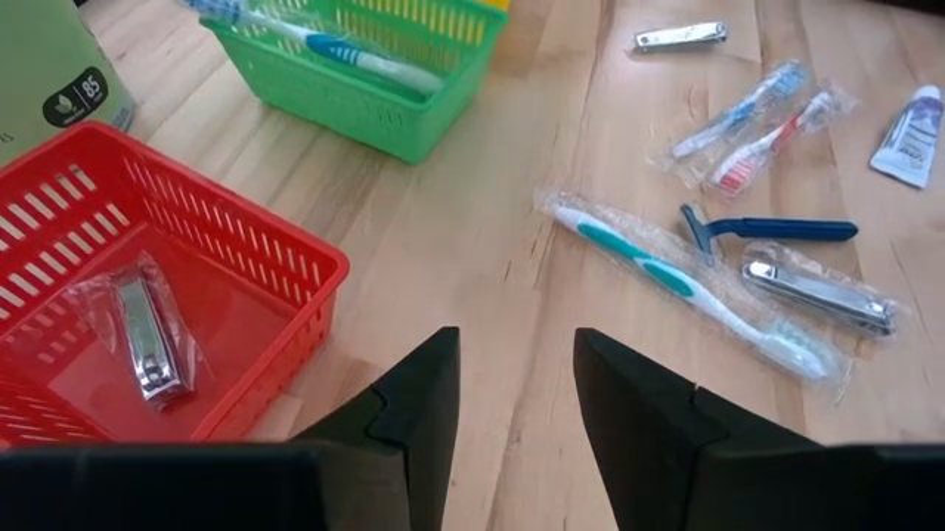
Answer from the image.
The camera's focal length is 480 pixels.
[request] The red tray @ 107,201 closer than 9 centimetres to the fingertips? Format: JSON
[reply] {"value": false}
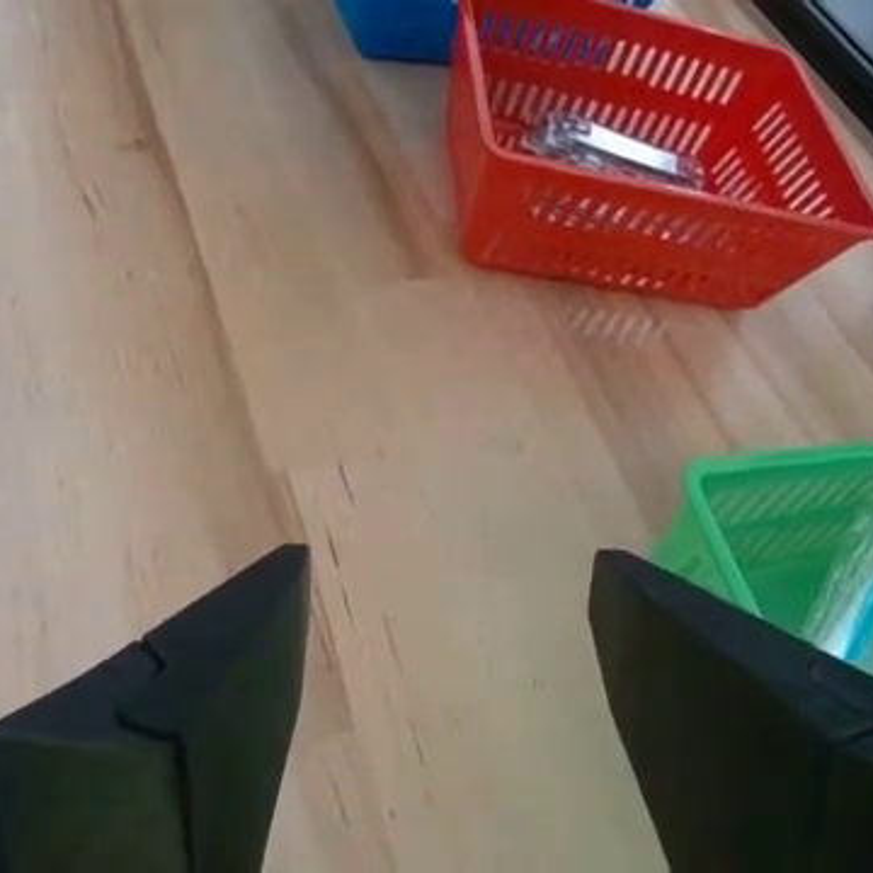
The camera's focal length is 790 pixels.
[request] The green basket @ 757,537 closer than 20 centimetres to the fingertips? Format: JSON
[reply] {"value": true}
